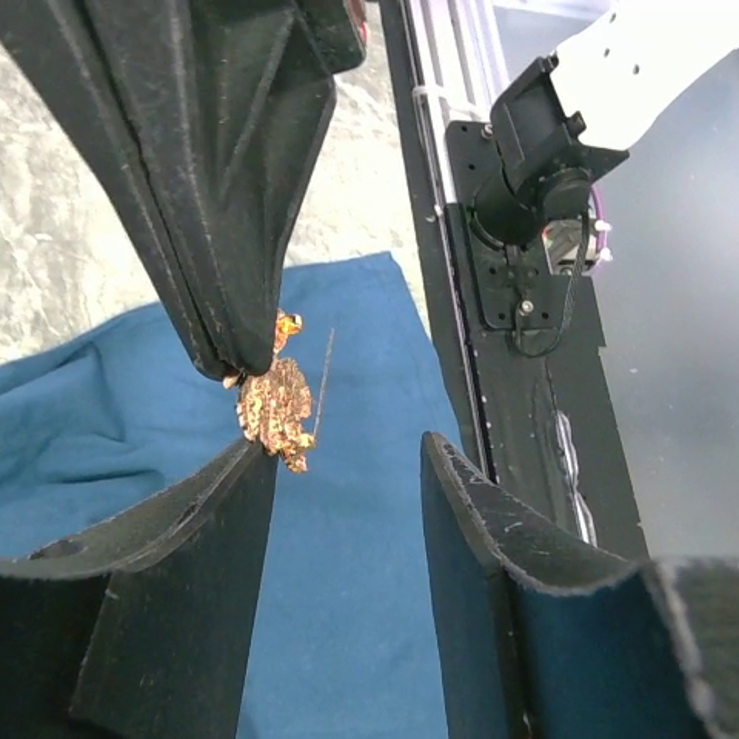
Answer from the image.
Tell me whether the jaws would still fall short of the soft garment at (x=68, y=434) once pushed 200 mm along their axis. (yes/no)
no
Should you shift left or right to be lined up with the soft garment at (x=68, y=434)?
left
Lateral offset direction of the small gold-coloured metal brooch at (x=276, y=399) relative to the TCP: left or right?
The answer is left.
